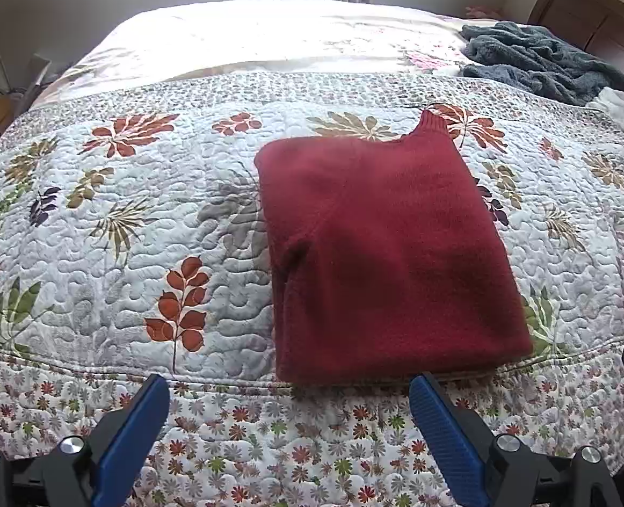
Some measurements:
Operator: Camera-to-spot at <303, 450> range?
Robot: About 22.2 cm
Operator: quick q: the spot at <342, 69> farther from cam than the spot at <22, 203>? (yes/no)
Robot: Yes
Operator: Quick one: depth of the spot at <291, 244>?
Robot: About 25.4 cm
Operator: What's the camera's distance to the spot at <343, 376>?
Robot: About 23.6 cm
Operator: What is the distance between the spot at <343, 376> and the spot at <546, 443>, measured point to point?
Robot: About 21.8 cm
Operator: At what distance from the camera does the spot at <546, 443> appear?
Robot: About 21.3 cm
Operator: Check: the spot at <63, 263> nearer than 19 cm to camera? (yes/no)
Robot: No
